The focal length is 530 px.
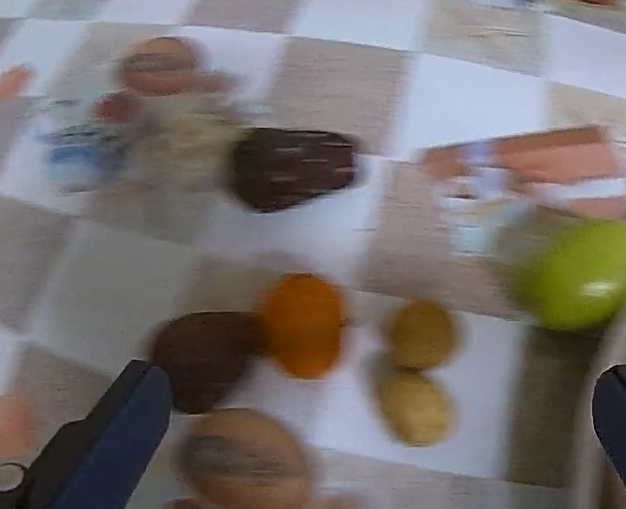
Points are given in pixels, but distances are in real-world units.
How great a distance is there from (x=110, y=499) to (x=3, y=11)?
366 millimetres

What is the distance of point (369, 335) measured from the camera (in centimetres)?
19.7

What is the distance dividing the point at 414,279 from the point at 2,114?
0.248 meters

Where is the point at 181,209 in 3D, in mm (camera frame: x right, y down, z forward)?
(-58, -19, 228)

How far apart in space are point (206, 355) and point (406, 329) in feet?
0.221

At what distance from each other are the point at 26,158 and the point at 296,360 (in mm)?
186

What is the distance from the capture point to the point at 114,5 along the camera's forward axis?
0.293 m

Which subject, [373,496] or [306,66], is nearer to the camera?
[373,496]

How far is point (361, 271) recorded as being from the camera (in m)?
0.208

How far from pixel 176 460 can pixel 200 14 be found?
23.2 centimetres

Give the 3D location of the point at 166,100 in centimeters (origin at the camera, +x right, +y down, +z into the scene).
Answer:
(-7.5, -7.6, 25.4)

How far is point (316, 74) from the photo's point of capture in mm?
248

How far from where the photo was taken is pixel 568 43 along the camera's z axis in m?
0.242

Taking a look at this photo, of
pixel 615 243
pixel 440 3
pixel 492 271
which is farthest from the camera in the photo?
pixel 440 3

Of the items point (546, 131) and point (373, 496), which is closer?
point (373, 496)

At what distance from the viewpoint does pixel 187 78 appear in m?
0.259

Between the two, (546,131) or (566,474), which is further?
(546,131)

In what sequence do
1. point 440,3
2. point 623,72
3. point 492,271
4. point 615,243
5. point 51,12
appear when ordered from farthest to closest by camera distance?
point 51,12, point 440,3, point 623,72, point 492,271, point 615,243

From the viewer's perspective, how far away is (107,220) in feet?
0.753

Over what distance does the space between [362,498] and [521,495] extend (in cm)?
5.6

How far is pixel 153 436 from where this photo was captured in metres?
0.103

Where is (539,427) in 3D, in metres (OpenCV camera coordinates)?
(0.080, 0.065, 0.174)

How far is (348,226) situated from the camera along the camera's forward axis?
8.51 inches
